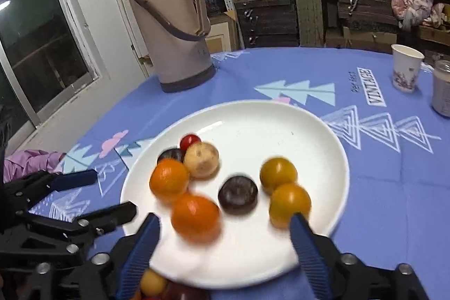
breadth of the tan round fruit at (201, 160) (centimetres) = 4.2
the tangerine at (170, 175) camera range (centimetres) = 21.7
